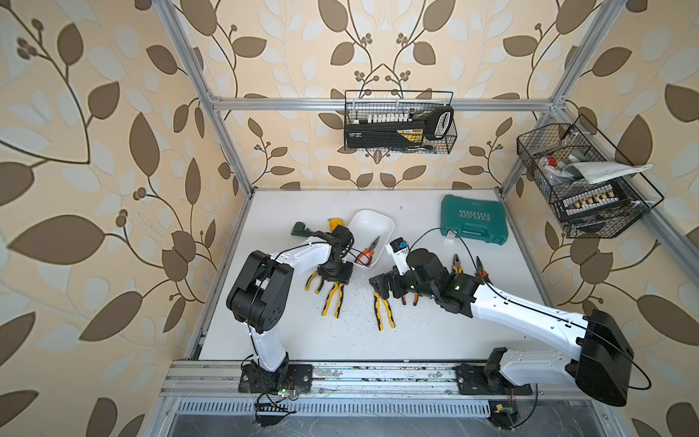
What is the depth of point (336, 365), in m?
0.784
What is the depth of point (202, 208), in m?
0.930
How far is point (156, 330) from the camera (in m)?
0.723
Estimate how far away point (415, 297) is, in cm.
90.2
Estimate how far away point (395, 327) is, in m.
0.848
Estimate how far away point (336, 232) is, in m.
0.789
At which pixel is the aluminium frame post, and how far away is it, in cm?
(251, 187), 125.1 cm
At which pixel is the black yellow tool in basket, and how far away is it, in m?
(417, 128), 0.822 m
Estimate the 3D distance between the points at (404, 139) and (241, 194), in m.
0.802
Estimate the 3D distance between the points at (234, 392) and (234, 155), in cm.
83.6
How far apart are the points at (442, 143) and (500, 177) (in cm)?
43.0
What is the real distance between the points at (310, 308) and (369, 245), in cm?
31.0
